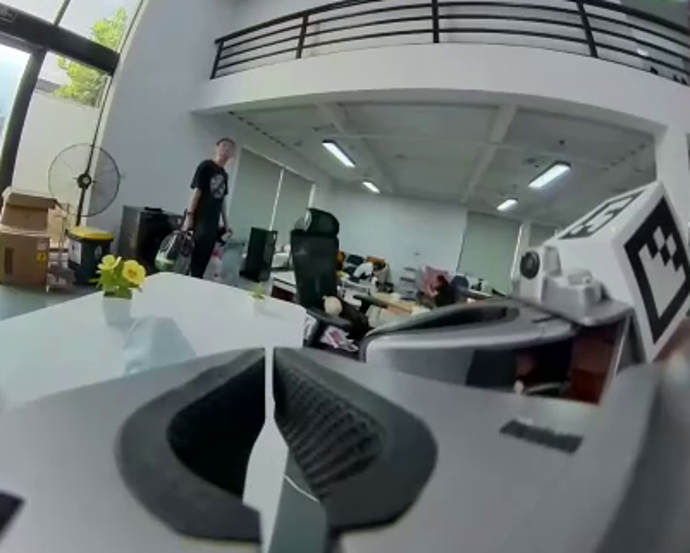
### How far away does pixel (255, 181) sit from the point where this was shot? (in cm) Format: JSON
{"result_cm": 439.7}

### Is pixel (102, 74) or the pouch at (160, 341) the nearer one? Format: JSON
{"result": "pouch at (160, 341)"}

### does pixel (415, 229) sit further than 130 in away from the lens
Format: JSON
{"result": true}

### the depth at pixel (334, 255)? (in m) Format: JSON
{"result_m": 1.783}

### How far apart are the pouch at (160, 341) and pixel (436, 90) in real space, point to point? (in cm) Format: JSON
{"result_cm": 254.6}

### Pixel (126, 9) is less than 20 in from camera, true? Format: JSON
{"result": false}

